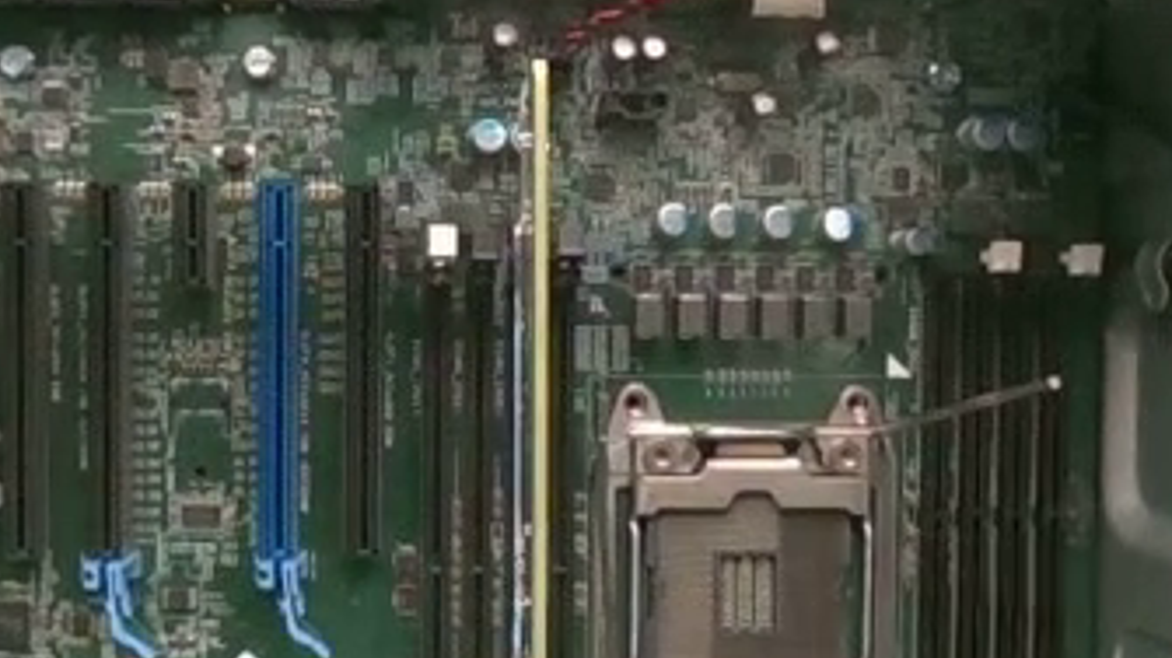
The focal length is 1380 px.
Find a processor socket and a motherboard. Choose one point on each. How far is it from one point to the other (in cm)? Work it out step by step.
Processor socket: at (746, 537), depth ≈ 34.2 cm
Motherboard: at (460, 369), depth ≈ 33.8 cm
Offset in the image plane ≈ 8.3 cm
Depth offset = 34.2 − 33.8 = 0.4 cm
Distance = √(offset in the image plane² + depth offset²) = √(8.3² + 0.4²) = 8.3 cm
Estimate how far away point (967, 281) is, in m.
0.344
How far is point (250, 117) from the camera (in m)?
0.337
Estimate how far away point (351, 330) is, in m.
0.334
